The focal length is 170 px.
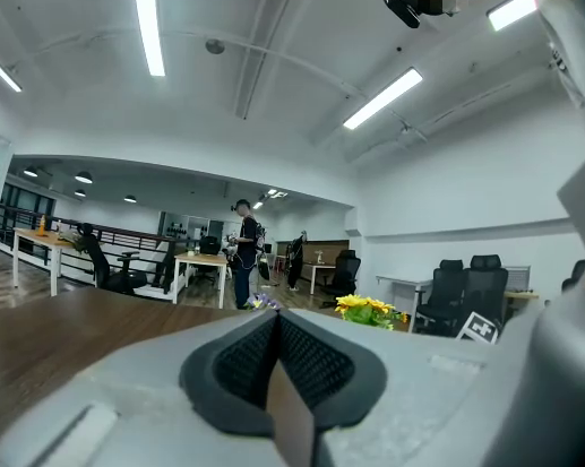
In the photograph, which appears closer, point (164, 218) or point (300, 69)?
point (300, 69)

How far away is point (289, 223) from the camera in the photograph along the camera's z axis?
5689mm

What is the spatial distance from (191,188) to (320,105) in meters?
4.113

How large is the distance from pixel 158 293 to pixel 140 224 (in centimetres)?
331.6

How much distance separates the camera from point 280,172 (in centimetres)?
288.4

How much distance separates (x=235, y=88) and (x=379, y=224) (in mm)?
3422

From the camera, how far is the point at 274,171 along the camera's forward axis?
2842 mm

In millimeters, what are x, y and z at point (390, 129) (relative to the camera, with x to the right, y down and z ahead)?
(1726, -1730, 2440)

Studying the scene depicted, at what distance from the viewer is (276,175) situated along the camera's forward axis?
2.856 m

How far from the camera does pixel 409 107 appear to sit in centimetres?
189.7

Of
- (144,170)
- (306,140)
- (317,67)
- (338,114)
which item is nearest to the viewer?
(317,67)

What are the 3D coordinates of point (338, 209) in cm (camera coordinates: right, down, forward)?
(117.4, -58.9, 423.0)

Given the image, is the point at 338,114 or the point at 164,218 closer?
the point at 338,114

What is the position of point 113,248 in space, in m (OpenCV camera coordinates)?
(-2.961, 0.307, 1.951)

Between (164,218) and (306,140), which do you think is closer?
(306,140)

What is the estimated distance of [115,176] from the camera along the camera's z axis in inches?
128.67

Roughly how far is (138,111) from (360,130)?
3.943 meters

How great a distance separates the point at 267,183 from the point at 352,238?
217.6 centimetres

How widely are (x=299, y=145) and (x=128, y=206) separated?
16.570 feet

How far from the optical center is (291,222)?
5695 mm

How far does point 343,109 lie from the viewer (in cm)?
231.7

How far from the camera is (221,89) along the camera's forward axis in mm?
2001

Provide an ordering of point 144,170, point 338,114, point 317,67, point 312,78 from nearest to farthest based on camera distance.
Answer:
point 317,67 → point 312,78 → point 338,114 → point 144,170
